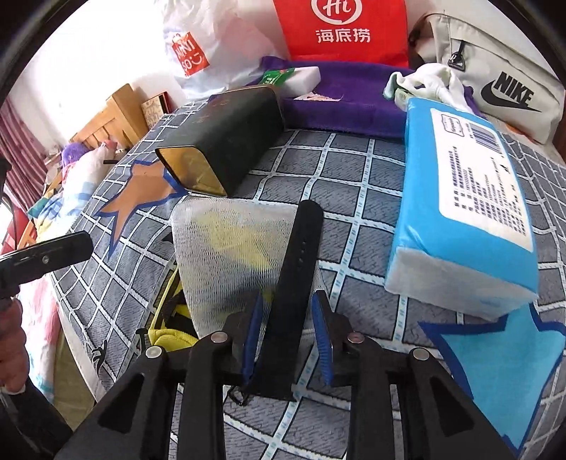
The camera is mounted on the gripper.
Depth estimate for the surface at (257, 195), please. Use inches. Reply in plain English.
Approximately 7.2 inches.
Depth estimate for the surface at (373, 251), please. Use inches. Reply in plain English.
Approximately 5.3 inches.
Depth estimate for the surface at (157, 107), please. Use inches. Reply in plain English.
Approximately 23.8 inches.
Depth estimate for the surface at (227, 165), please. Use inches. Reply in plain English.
Approximately 6.7 inches.
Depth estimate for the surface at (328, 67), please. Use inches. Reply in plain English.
Approximately 11.5 inches.
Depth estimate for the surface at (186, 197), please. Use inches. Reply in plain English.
Approximately 8.1 inches.
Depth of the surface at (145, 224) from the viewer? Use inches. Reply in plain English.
7.8 inches, roughly.
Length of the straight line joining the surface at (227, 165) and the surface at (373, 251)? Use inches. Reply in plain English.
Roughly 5.2 inches in a straight line.
